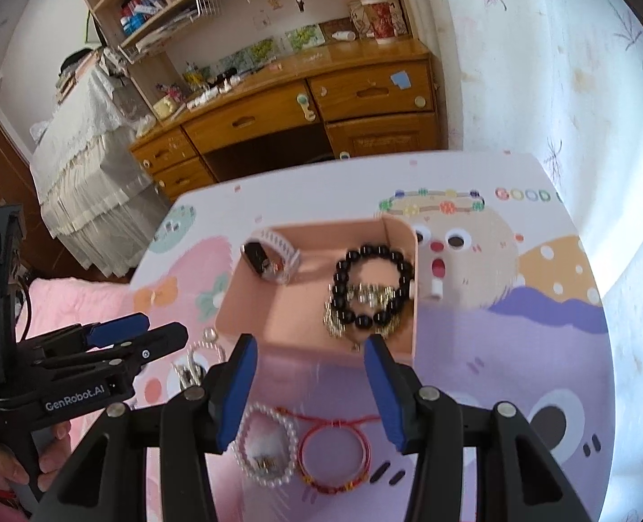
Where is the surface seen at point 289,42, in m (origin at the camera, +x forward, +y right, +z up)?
(0.937, -0.131, 0.982)

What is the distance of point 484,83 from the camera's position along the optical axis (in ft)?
0.959

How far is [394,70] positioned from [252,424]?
2.564 feet

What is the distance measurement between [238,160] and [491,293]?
3.697ft

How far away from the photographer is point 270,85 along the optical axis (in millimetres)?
664

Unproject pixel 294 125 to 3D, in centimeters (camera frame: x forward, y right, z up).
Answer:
(77.3, -7.9, 41.8)

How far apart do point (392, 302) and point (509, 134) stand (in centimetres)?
35.1

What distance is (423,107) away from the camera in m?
0.642

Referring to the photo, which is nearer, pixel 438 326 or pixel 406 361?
pixel 406 361

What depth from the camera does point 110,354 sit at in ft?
0.356

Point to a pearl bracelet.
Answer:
[267,449]

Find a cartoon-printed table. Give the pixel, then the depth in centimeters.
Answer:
[512, 332], 19.2 centimeters

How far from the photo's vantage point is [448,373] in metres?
0.193

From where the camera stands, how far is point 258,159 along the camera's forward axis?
122.2 centimetres

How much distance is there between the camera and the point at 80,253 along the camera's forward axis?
5.402 feet

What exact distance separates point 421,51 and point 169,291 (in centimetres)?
77.8

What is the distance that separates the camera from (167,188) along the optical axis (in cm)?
108.6

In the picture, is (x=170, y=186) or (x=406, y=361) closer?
(x=406, y=361)

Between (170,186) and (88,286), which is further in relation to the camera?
(170,186)

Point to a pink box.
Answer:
(310,346)
